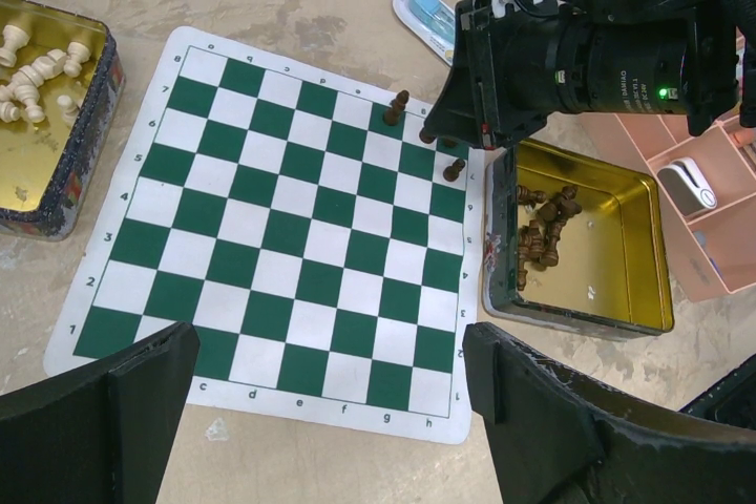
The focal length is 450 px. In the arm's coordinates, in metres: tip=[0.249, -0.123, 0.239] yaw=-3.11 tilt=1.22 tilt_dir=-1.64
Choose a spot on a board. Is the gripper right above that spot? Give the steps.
Board: pixel (286, 231)
Where the gripper would land: (273, 391)
Error right in the picture ~ 0.000 m
Error up in the picture ~ 0.134 m
Picture right, in the arm's axes = (cos(yaw), sin(yaw)) = (cos(-3.11), sin(-3.11)) = (-1.000, -0.032)
Picture up, in the arm's axes = (-sin(yaw), cos(yaw)) = (0.032, -1.000)
Move = error right * picture right + error up * picture up = 0.000 * (-1.000, -0.032) + 0.134 * (0.032, -1.000) = (0.004, -0.134) m
Target = tip + move = (0.249, -0.123) + (0.004, -0.134) = (0.253, -0.257) m
Length of the move = sqrt(0.004**2 + (-0.134)**2) = 0.134 m
Lined up (within 0.02 m)? 0.134 >= 0.02, so no
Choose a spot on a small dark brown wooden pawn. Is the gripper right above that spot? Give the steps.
Small dark brown wooden pawn: pixel (397, 105)
Where the gripper would land: (273, 391)
Error right in the picture ~ 0.095 m
Error up in the picture ~ 0.265 m
Picture right, in the arm's axes = (cos(yaw), sin(yaw)) = (cos(-3.11), sin(-3.11)) = (-1.000, -0.032)
Picture up, in the arm's axes = (-sin(yaw), cos(yaw)) = (0.032, -1.000)
Move = error right * picture right + error up * picture up = 0.095 * (-1.000, -0.032) + 0.265 * (0.032, -1.000) = (-0.087, -0.268) m
Target = tip + move = (0.249, -0.123) + (-0.087, -0.268) = (0.162, -0.391) m
Length of the move = sqrt((-0.087)**2 + (-0.268)**2) = 0.282 m
Lined up (within 0.02 m)? 0.282 >= 0.02, so no
